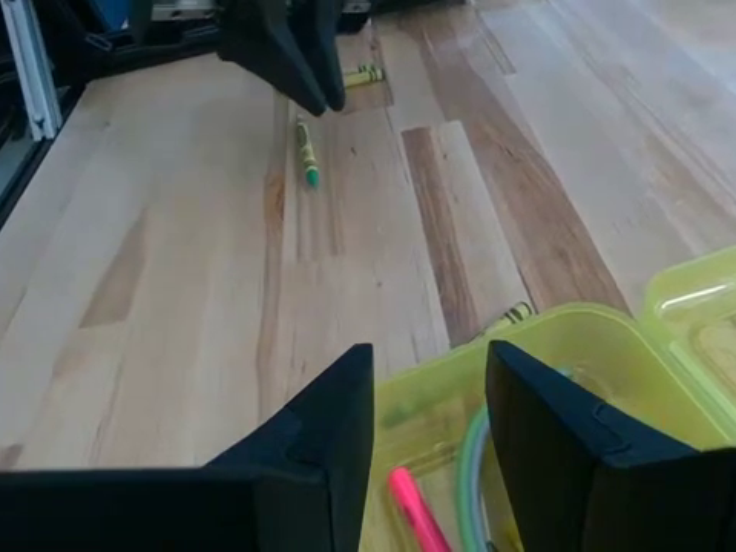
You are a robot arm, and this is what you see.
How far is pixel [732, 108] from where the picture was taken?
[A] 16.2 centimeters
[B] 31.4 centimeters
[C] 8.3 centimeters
B

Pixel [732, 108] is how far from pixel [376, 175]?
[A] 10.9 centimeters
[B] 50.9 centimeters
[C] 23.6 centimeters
C

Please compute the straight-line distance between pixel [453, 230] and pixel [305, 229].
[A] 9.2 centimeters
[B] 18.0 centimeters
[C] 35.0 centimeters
A

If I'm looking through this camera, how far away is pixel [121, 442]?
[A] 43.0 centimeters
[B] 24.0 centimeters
B

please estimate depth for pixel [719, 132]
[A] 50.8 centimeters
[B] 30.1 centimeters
B

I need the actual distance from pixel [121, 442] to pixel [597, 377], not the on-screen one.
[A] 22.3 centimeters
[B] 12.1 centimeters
A

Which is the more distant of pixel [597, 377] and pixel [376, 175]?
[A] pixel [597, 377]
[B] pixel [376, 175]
B

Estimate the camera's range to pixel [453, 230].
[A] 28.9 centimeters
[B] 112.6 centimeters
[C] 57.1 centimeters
A

